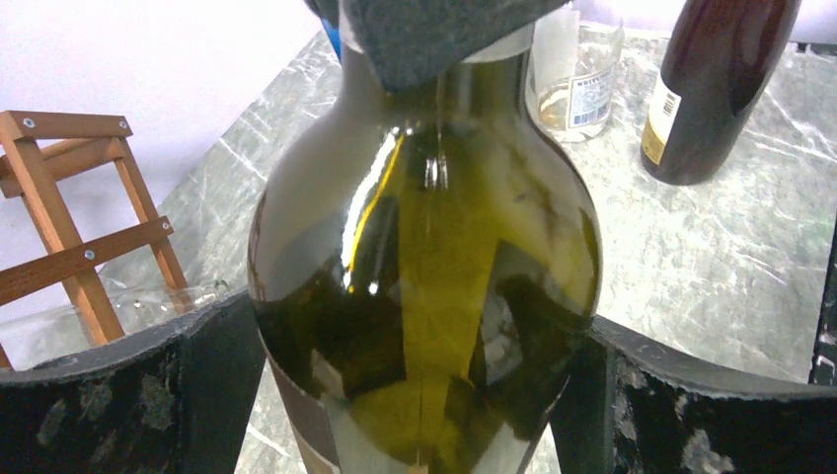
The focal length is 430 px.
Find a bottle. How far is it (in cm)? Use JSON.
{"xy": [730, 35], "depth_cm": 29.0}
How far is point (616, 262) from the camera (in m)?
0.384
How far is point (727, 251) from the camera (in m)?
0.365
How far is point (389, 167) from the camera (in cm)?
7.4
